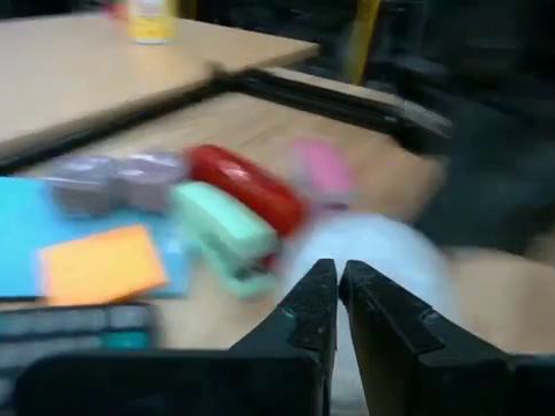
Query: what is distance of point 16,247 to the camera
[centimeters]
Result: 31 centimeters.
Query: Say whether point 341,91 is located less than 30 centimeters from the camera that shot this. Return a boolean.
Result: False
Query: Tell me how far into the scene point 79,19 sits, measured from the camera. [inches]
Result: 44 inches.
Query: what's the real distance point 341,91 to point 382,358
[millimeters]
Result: 610 millimeters.
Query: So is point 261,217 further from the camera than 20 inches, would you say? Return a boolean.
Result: False
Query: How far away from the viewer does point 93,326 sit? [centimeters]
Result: 23 centimeters.
